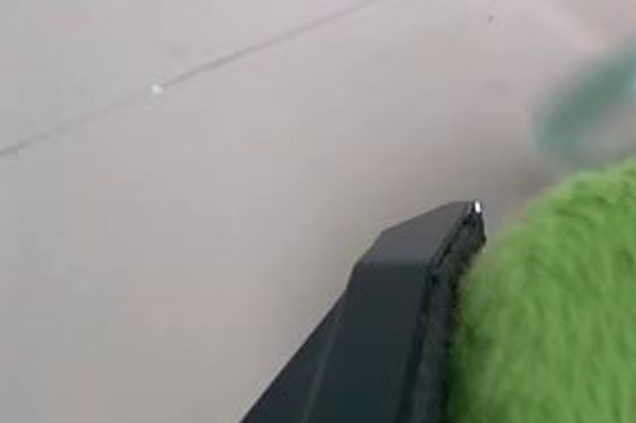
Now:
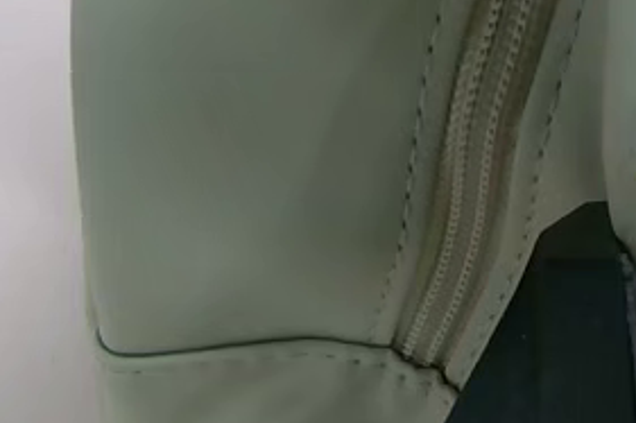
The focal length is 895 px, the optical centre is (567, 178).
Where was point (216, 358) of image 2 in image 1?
out of view
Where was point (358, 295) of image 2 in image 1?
out of view
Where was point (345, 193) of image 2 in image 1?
out of view
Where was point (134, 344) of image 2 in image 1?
out of view
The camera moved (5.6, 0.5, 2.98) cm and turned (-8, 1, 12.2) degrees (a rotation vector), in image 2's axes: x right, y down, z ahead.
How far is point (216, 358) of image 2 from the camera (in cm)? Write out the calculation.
In image 1: out of view, so can't triangulate
Estimated depth ≈ 11.9 cm
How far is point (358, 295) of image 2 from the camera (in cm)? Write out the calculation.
In image 1: out of view, so can't triangulate
Estimated depth ≈ 11.7 cm
